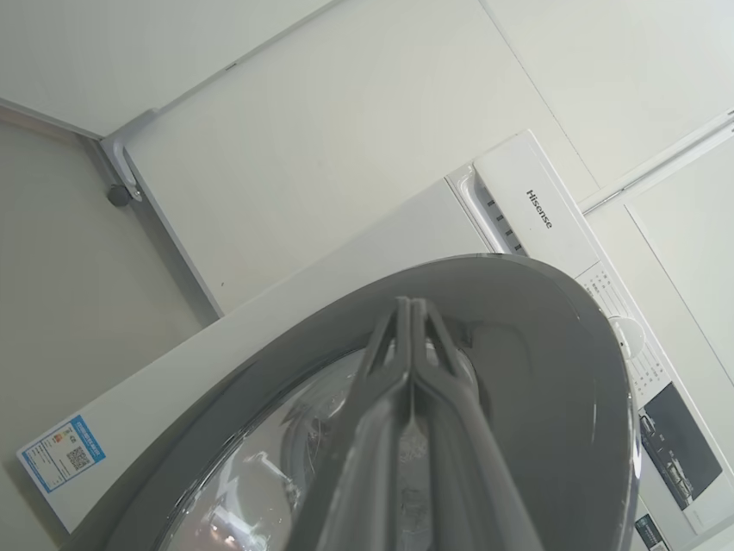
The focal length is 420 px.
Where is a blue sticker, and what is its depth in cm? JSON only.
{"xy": [63, 453], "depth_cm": 47.6}
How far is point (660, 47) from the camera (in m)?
0.89
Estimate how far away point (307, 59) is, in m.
0.97
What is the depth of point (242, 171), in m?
0.98
